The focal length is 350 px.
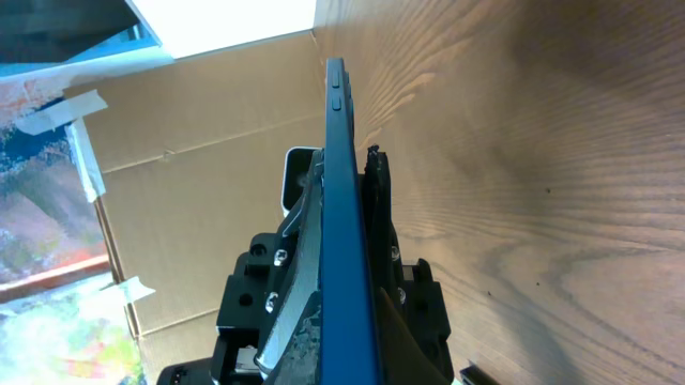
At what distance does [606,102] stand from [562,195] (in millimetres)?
76

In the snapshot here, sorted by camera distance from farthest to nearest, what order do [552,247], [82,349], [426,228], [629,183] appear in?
[82,349]
[426,228]
[552,247]
[629,183]

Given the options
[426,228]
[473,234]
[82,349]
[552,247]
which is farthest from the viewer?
[82,349]

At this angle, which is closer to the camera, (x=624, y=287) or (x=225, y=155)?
(x=624, y=287)

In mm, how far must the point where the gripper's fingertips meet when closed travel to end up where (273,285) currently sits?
75

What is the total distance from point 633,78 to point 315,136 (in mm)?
681

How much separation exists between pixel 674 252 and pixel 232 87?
0.81 meters

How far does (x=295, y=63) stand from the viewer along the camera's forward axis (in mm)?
835

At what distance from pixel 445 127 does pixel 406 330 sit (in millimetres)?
343

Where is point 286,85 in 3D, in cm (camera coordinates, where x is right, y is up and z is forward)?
(-12.5, 25.3, 82.7)

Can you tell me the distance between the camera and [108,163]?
767mm

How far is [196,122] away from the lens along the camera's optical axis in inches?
31.28

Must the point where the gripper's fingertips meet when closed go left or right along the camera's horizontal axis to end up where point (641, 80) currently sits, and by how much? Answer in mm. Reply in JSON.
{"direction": "right", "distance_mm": 156}

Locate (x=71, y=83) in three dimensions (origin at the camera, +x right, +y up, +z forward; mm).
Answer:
(-595, 238, 764)

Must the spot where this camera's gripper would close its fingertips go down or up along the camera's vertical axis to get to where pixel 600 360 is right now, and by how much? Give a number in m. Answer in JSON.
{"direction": "down", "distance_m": 0.094}

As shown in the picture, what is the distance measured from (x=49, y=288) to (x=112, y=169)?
0.943 feet

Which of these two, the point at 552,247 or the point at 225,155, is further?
the point at 225,155

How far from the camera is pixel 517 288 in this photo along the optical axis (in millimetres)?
341

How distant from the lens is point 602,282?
24.0 centimetres

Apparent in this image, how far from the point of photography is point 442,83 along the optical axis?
1.190 ft

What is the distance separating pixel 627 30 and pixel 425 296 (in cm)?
17.2

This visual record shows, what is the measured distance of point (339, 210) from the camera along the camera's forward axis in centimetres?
8.7

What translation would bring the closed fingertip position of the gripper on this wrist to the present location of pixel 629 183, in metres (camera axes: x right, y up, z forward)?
(0.169, 0.039, 0.104)

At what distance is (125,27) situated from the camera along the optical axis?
762mm

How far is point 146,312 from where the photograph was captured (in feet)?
2.51

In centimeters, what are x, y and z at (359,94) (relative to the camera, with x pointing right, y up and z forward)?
(3.8, 18.2, 65.6)

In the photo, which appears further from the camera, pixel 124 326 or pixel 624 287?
pixel 124 326
